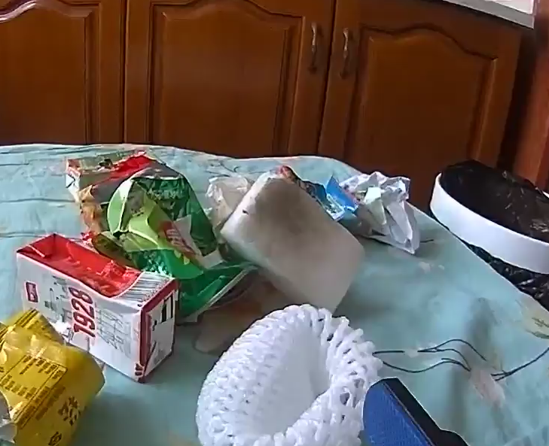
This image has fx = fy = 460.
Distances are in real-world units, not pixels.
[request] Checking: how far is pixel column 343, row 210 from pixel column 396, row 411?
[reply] 11.1 in.
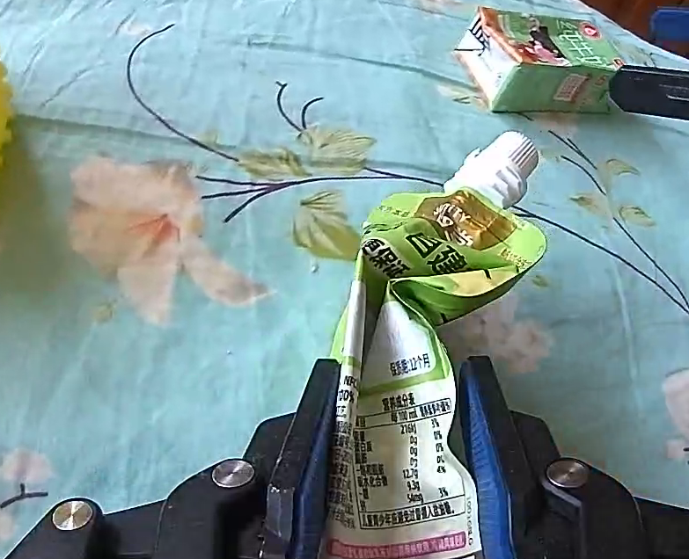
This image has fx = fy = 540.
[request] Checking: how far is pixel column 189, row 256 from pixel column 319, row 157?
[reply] 2.6 in.
